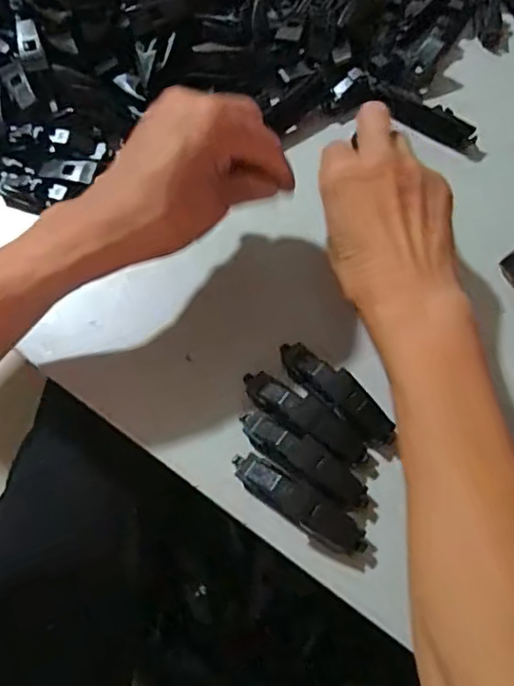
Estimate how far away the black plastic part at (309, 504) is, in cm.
33.1
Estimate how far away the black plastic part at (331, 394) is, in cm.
35.0
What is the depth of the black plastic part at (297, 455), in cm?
33.6
